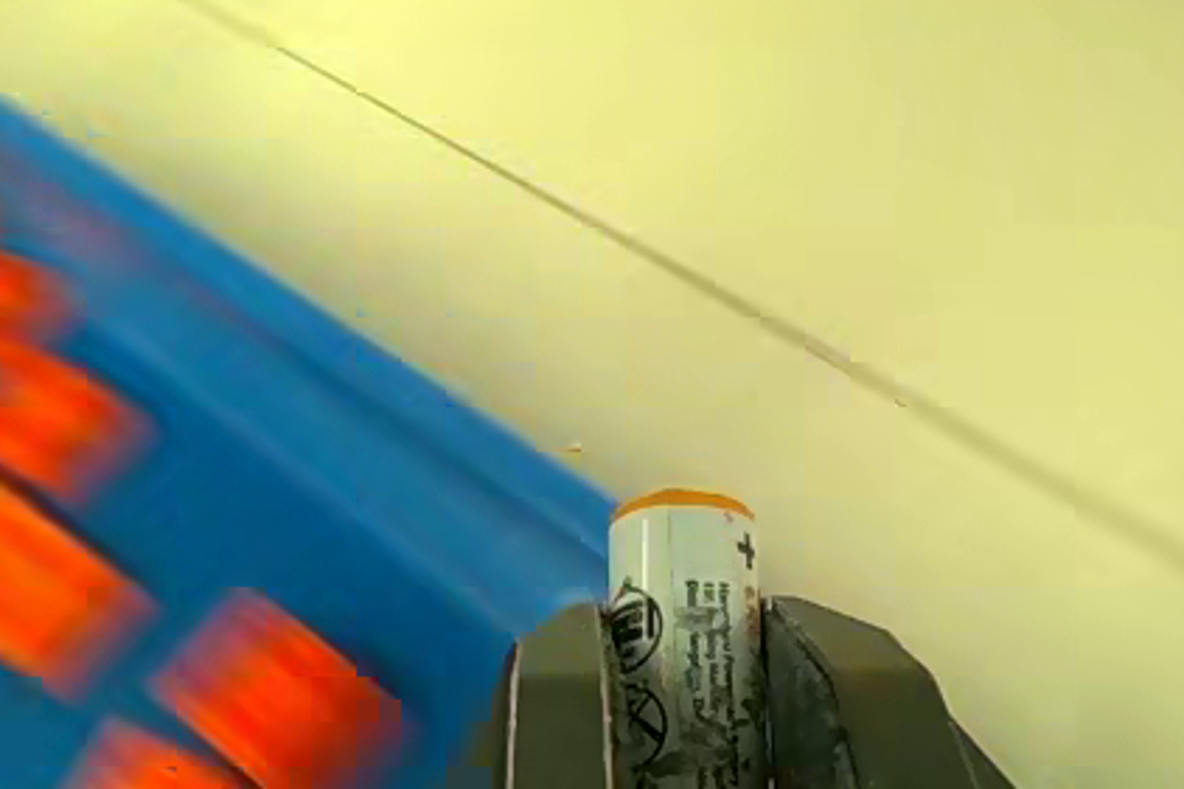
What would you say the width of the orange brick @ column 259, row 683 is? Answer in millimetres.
30 mm.
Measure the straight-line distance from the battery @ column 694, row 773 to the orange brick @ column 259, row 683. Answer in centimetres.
15.9 cm.
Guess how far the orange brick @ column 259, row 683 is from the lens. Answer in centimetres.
23.1 cm.
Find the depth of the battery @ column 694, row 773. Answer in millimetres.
89 mm.
